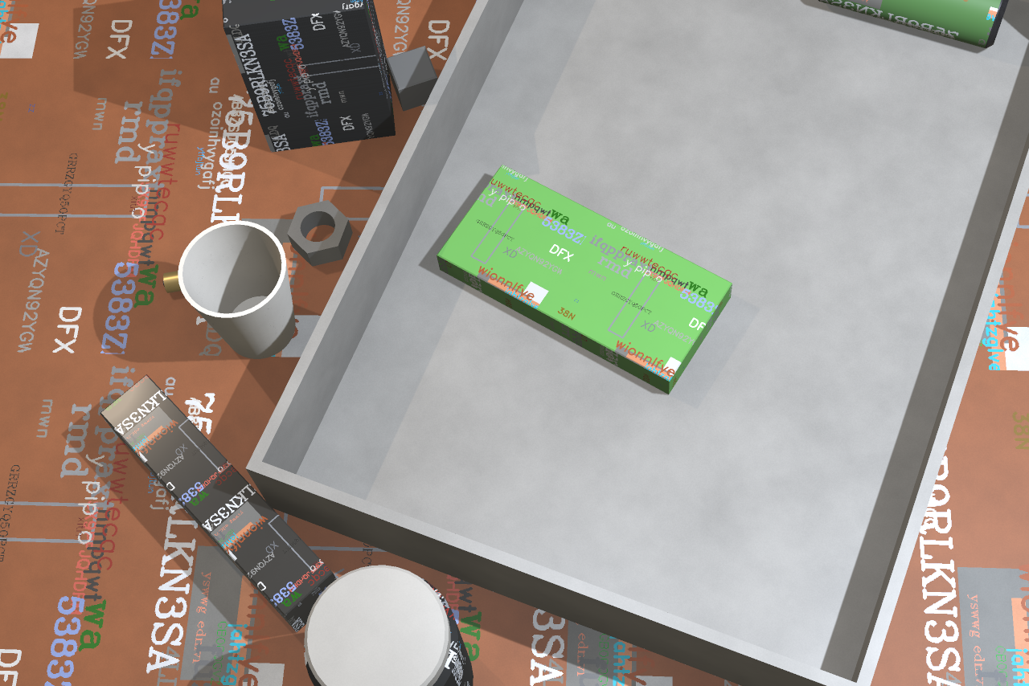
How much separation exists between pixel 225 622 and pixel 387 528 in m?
0.133

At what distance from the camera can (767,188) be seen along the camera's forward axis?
1163 mm

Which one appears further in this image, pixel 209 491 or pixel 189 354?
pixel 189 354

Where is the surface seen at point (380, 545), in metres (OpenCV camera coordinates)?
(-0.087, 0.132, 1.065)

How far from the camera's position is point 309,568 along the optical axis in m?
1.028

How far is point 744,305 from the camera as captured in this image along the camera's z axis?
112.6cm

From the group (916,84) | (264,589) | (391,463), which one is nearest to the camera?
(264,589)

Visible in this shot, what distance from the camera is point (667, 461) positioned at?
108.3cm

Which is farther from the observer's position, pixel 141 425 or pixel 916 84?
pixel 916 84

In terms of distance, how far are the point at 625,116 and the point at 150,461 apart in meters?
0.421

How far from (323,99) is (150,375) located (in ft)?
0.749

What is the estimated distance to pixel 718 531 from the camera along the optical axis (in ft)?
3.479

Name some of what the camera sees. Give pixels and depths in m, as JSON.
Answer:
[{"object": "box", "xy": [312, 69], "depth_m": 1.117}, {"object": "cup", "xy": [238, 283], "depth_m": 1.134}]

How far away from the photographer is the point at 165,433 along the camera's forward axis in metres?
1.072

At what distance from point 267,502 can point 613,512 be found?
0.229 metres

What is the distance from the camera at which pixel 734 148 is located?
3.868 ft

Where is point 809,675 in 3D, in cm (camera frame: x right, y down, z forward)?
(17.1, 19.2, 94.6)

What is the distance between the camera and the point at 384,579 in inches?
36.77
